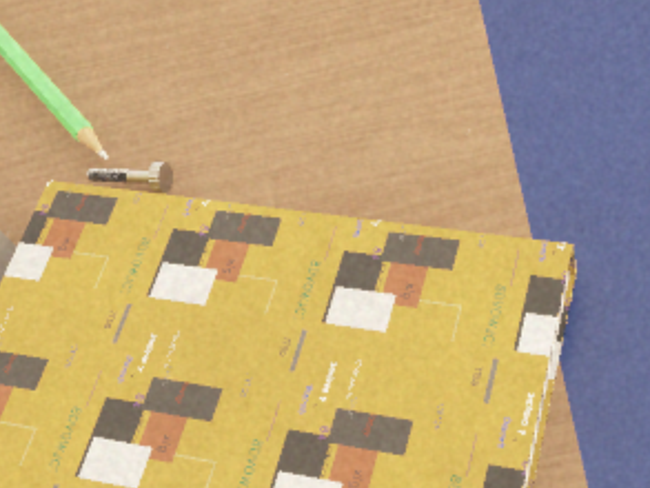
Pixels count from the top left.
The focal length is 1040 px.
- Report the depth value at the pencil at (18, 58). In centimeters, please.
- Looks like 45.1 cm.
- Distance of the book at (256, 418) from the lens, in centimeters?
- 32.5 cm from the camera.
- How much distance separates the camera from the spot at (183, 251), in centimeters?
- About 36.4 cm.
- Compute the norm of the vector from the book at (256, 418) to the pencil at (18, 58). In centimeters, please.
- They're about 20.7 cm apart.
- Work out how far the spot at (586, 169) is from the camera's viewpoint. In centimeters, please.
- The camera is 36.2 cm from the spot at (586, 169).
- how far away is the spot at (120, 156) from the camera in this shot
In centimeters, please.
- Roughly 42.0 cm from the viewpoint.
